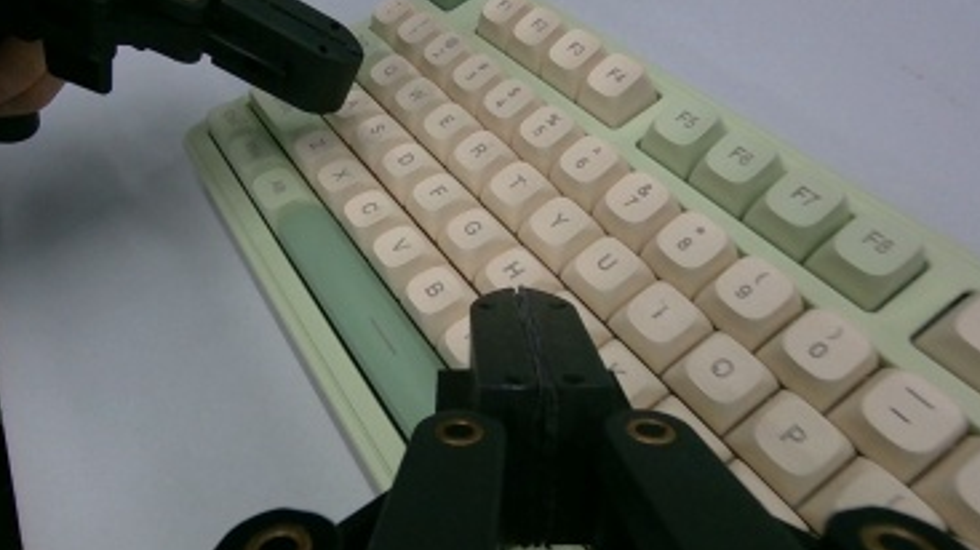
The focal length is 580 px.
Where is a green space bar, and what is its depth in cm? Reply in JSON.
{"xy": [399, 361], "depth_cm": 14.6}
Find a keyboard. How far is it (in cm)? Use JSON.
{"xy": [519, 161], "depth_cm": 17.3}
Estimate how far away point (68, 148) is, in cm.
27.0
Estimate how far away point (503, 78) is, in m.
0.192
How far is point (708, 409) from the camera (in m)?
0.126
